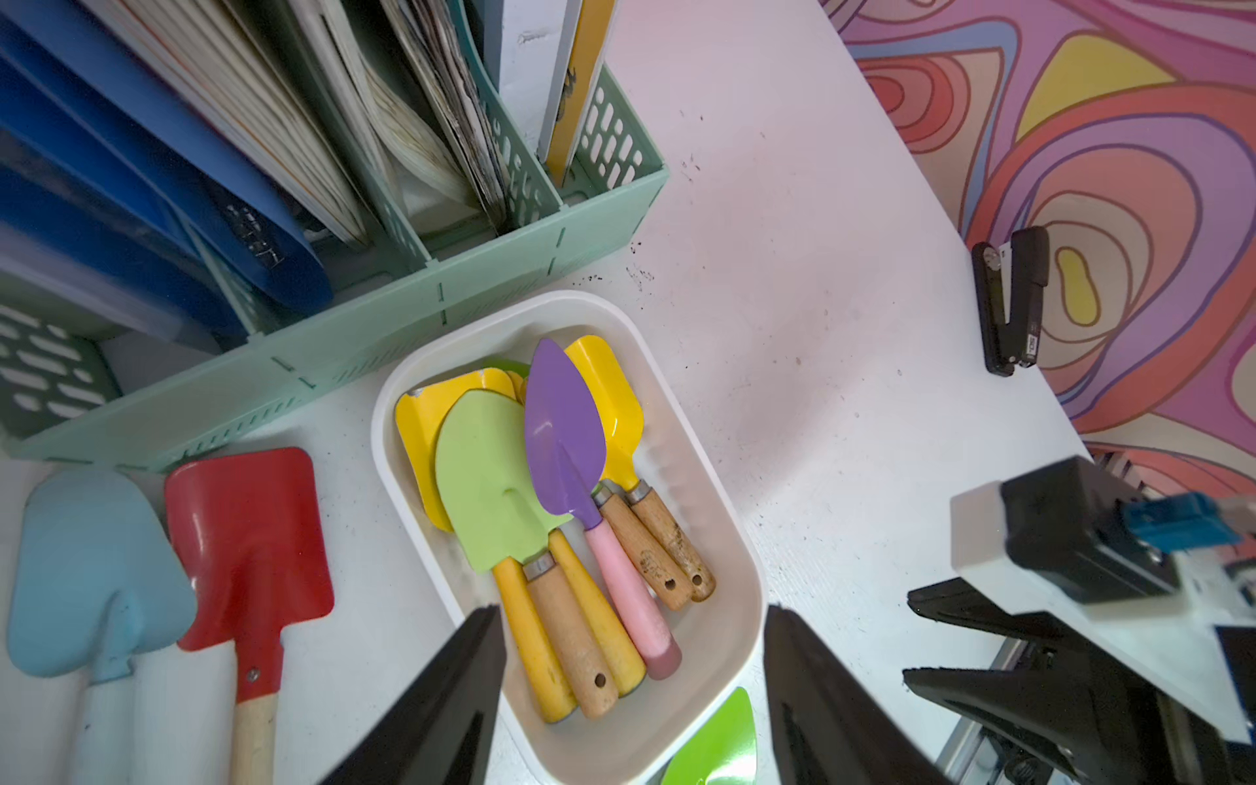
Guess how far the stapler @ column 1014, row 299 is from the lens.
0.49 metres
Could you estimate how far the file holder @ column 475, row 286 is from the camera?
0.27 metres
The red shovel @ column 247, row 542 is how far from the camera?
0.24 metres
